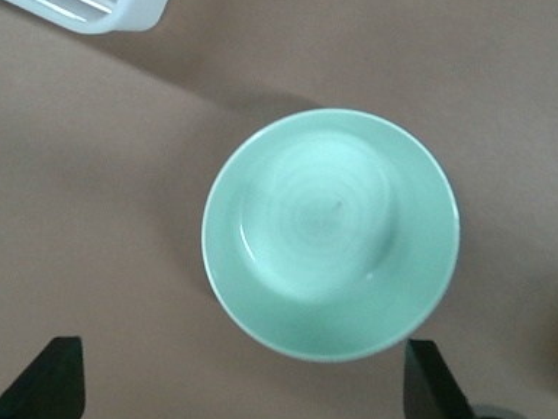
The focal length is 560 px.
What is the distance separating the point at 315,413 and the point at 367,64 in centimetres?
19.7

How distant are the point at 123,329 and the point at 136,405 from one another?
0.147ft

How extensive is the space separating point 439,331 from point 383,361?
36mm

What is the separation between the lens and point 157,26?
0.281m

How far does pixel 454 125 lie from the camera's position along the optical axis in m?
0.298

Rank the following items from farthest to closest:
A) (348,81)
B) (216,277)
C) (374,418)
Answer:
(374,418), (348,81), (216,277)

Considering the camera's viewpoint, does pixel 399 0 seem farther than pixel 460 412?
Yes

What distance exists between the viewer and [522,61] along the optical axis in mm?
292

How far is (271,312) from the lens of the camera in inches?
11.58

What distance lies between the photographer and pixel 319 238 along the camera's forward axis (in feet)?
1.010

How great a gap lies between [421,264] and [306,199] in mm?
68

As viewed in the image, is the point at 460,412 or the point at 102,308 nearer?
the point at 460,412

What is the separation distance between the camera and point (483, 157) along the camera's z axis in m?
0.302

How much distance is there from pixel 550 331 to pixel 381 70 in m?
0.177

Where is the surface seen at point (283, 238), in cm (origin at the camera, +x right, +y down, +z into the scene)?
(0.2, 1.5, 30.7)

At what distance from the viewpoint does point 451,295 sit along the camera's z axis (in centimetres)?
31.8

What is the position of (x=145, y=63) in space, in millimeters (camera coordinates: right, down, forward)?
(-69, -76, 285)

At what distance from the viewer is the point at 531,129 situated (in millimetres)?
299

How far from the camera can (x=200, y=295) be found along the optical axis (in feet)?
1.024

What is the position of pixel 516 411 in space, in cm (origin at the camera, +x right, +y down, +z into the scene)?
(13.7, 11.6, 33.3)

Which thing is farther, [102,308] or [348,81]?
[102,308]

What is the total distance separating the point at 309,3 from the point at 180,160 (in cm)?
10.6

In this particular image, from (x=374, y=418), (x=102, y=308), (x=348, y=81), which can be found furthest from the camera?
(x=374, y=418)
